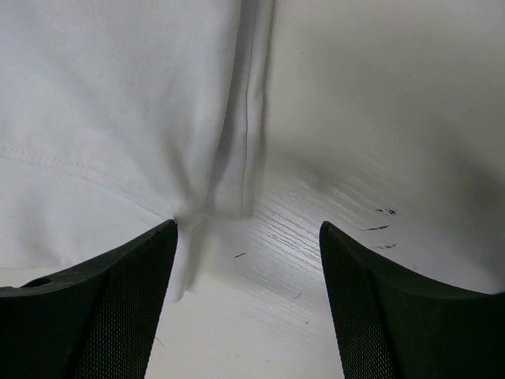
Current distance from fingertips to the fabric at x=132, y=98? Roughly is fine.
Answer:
approx. 8 cm
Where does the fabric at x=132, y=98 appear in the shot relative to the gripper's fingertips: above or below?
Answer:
above
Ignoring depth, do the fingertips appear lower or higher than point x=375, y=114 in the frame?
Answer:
lower
